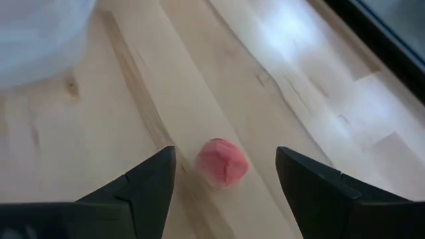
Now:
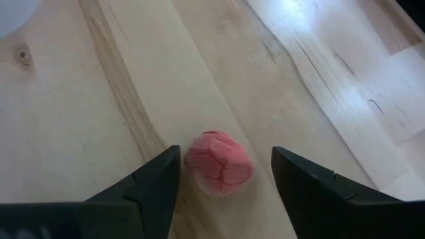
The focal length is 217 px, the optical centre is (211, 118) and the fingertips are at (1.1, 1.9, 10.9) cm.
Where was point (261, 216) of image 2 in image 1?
[256, 204]
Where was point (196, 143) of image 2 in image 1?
[204, 147]
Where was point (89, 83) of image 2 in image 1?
[121, 106]
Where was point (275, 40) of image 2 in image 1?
[264, 71]
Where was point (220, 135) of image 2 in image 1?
[223, 140]
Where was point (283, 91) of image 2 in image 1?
[271, 110]
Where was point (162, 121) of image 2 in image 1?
[177, 132]
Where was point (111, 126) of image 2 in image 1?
[138, 137]
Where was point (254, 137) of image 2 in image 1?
[249, 144]
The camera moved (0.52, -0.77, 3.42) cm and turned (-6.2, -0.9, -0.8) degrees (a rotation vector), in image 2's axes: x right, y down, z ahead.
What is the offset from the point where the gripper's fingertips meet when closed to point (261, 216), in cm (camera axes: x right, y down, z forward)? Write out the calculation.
In image 1: (256, 204)
Lens distortion: small
Without the rotation = (256, 204) rotated by (6.2, 0.9, 0.8) degrees = (257, 179)
Shift in y = 179 - 216 = -37 px
Pixels from centre = 179 - 118 = 61 px
Depth = (focal length * move down - pixels from centre * move ahead) / shift = (217 * (-0.77) - 61 * 3.42) / (-37) = (-167.09 - 208.62) / (-37) = -375.71 / (-37) = 10.2 cm
Right of the camera = (x - centre x) * depth / focal length = (261 - 211) * 10.2 / 217 = 2.4 cm
Down from the camera = (y - centre y) * depth / focal length = (216 - 118) * 10.2 / 217 = 4.6 cm
From the fingertips = (right, down, depth) - fingertips = (2.4, 4.6, 10.2) - (1.1, 1.9, 10.9) = (1.3, 2.7, -0.7) cm
Between the fingers? no
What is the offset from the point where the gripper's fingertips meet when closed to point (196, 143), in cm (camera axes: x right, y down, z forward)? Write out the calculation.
In image 1: (204, 147)
Lens distortion: small
Without the rotation = (204, 147) rotated by (6.2, 0.9, 0.8) degrees = (207, 123)
Shift in y = 123 - 143 = -20 px
Pixels from centre = 123 - 118 = 5 px
Depth = (focal length * move down - pixels from centre * move ahead) / shift = (217 * (-0.77) - 5 * 3.42) / (-20) = (-167.09 - 17.1) / (-20) = -184.19 / (-20) = 9.2 cm
Right of the camera = (x - centre x) * depth / focal length = (196 - 211) * 9.2 / 217 = -0.6 cm
Down from the camera = (y - centre y) * depth / focal length = (143 - 118) * 9.2 / 217 = 1.1 cm
From the fingertips = (right, down, depth) - fingertips = (-0.6, 1.1, 9.2) - (1.1, 1.9, 10.9) = (-1.7, -0.8, -1.7) cm
Between the fingers? maybe
